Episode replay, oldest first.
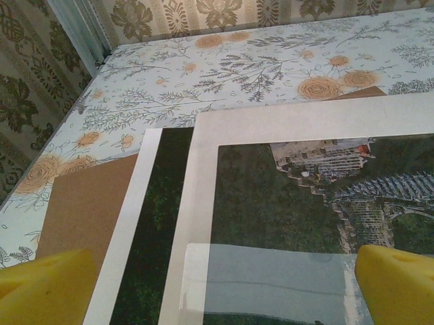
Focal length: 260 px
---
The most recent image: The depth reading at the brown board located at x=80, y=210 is 205 millimetres.
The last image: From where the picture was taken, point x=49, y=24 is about 372 millimetres away.
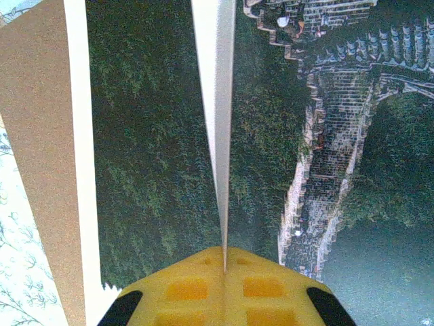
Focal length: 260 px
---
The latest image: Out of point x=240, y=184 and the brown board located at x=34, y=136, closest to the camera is point x=240, y=184.
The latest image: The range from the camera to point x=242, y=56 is 143 millimetres.
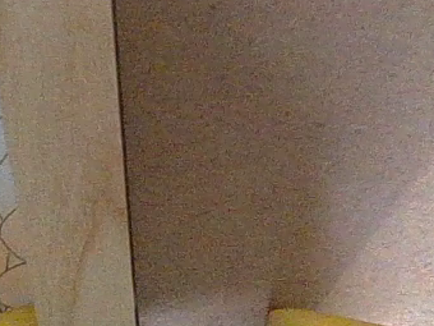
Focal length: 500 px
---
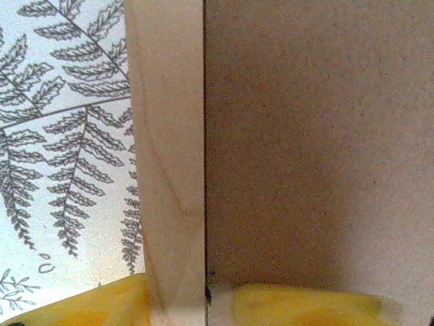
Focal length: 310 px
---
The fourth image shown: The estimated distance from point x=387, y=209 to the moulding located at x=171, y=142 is 66 millimetres.
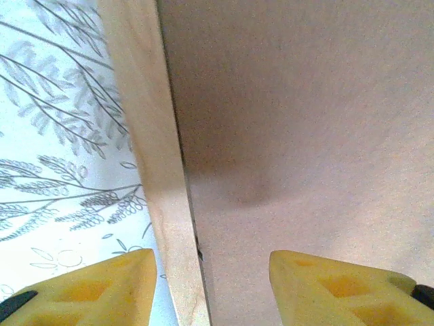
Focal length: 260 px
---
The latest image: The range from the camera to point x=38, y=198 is 103 millimetres.
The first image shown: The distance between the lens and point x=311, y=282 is 146 millimetres.
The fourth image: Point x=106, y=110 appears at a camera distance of 80 millimetres.
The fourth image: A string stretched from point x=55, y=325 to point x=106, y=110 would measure 51 millimetres.
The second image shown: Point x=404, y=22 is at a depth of 117 millimetres.
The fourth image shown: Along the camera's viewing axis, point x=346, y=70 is 78 millimetres out.
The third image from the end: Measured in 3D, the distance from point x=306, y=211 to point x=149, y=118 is 34 millimetres.
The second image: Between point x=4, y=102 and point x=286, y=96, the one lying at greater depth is point x=4, y=102.
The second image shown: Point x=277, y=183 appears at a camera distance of 148 millimetres.
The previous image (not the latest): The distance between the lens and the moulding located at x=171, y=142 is 73 millimetres.
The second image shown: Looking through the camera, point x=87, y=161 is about 188 millimetres away.
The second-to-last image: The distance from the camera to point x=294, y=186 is 87 millimetres.
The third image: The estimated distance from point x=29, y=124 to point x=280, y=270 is 55 millimetres.
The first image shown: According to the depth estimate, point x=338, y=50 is 296 millimetres from the camera.
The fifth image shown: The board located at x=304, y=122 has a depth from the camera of 101 millimetres.
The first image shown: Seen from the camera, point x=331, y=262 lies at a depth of 150 millimetres.
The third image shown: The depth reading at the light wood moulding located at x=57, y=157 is 69 millimetres.
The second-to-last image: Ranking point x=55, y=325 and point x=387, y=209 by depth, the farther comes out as point x=387, y=209.
